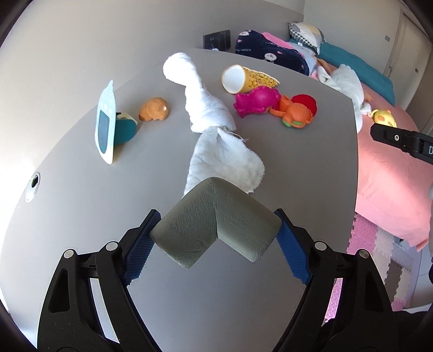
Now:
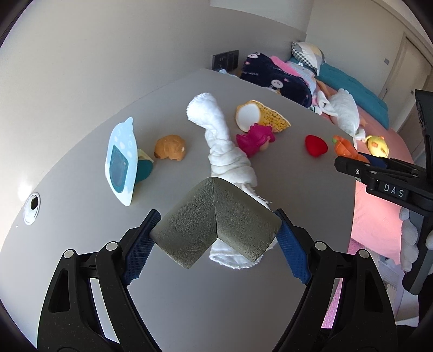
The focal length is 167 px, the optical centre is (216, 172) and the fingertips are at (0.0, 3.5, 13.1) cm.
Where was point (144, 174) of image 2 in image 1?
[129, 135]
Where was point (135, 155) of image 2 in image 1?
[114, 110]
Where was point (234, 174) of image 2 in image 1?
[207, 117]
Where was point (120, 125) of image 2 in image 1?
[104, 90]
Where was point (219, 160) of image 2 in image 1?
[194, 108]
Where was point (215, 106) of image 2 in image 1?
[188, 61]
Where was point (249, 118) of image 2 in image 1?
[235, 80]
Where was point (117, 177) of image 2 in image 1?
[103, 139]
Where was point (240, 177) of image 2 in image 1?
[213, 119]
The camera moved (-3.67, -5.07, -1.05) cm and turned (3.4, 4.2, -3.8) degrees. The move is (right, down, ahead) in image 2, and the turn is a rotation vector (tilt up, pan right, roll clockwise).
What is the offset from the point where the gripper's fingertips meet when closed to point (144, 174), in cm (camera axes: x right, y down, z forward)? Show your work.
In image 1: (129, 135)
Lens distortion: too large to triangulate
Estimated depth: about 20.8 cm
Right of the camera: about -9.6 cm
Down from the camera: about 0.3 cm
Offset = (right, down, depth) - fingertips = (-9.6, 0.3, 20.8) - (0.0, 3.5, 13.1) = (-9.6, -3.2, 7.7) cm
Would the fingertips close on that exact spot? no
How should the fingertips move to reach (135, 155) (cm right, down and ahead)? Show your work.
In image 1: (114, 110)
Lens distortion: too large to triangulate
Estimated depth: about 15.7 cm
Right of the camera: about -8.3 cm
Down from the camera: about -1.7 cm
Offset = (right, down, depth) - fingertips = (-8.3, -1.7, 15.7) - (0.0, 3.5, 13.1) = (-8.3, -5.2, 2.6) cm
Would the fingertips close on that exact spot? no
